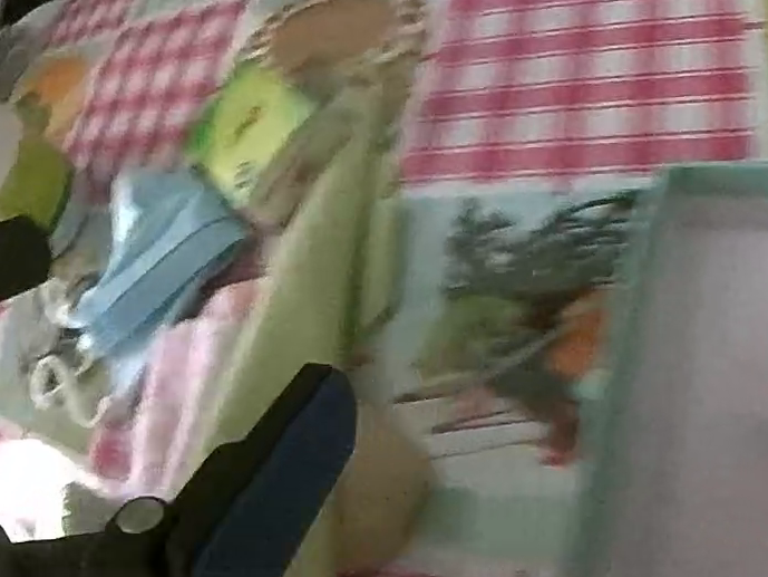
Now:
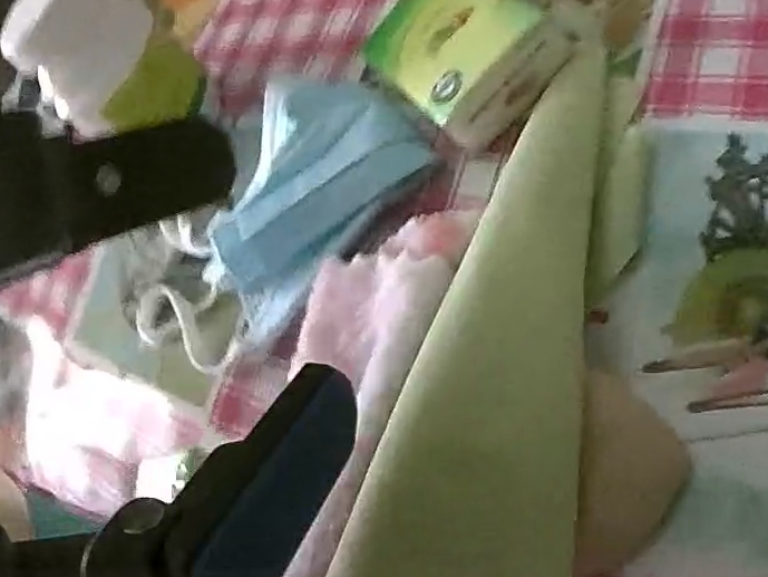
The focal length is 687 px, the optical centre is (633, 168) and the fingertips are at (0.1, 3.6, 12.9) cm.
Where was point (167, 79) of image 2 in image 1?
[40, 175]
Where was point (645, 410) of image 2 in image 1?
[395, 434]
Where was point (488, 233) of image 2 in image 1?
[266, 299]
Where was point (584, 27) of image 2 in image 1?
[361, 109]
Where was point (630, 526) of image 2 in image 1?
[384, 530]
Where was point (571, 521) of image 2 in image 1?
[330, 528]
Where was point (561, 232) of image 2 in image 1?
[322, 295]
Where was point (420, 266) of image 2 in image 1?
[225, 327]
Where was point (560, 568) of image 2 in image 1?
[323, 567]
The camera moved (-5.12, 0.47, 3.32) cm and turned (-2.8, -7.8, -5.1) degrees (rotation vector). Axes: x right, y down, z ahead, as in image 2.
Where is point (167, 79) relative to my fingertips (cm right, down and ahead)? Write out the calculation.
Match in image 1: (40, 175)
Lens distortion: too large to triangulate
Depth by eye: about 22.7 cm
Right of the camera: about -18.6 cm
Down from the camera: about -3.6 cm
From the fingertips = (right, down, depth) - fingertips = (-18.6, -3.6, 22.7) - (0.1, 3.6, 12.9) = (-18.7, -7.2, 9.8) cm
Is that point where the fingertips would close? no
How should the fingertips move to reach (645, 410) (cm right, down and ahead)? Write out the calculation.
Match in image 1: (395, 434)
Lens distortion: too large to triangulate
Depth by eye: about 14.7 cm
Right of the camera: about 0.3 cm
Down from the camera: about 5.4 cm
From the fingertips = (right, down, depth) - fingertips = (0.3, 5.4, 14.7) - (0.1, 3.6, 12.9) = (0.2, 1.8, 1.8) cm
Is that point where the fingertips would close? no
